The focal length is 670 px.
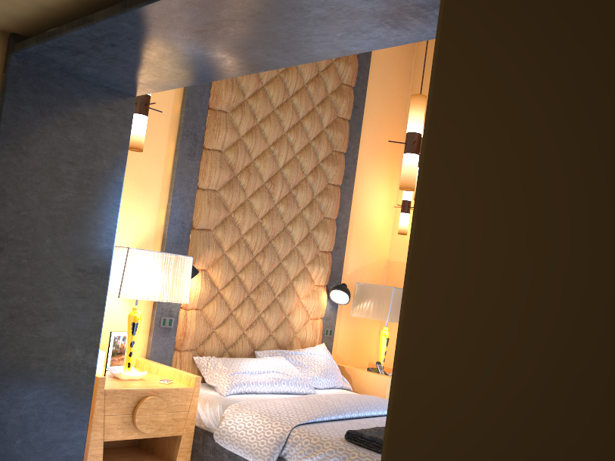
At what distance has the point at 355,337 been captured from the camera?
6249mm

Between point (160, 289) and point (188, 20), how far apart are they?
2241mm

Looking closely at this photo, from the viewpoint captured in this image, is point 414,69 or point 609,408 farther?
point 414,69

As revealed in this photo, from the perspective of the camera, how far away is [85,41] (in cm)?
241

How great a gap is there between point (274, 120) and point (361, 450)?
9.06 ft

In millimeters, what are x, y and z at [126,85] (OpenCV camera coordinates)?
(-785, -631, 2925)

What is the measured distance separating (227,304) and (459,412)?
464 centimetres

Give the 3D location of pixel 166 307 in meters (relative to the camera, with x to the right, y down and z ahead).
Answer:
(-0.99, 0.54, 4.67)

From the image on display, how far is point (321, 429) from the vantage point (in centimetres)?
381

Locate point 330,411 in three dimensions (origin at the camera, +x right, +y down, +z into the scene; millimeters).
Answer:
(146, 1131, 4147)

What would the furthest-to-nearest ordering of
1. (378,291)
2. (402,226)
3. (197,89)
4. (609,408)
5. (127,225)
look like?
(402,226) > (378,291) > (197,89) > (127,225) > (609,408)

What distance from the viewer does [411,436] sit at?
506mm

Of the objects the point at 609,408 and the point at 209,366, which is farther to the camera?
the point at 209,366

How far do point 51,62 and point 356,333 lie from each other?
4176 mm

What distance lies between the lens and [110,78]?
112 inches

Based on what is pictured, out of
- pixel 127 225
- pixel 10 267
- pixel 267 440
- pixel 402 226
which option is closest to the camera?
pixel 10 267

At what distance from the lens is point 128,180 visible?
4491 mm

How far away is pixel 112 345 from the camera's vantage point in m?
4.28

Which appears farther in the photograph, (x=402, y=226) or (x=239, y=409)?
(x=402, y=226)

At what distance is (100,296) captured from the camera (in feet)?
9.88

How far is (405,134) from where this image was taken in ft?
21.8

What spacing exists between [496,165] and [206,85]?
14.9 feet

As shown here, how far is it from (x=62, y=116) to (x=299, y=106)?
285cm
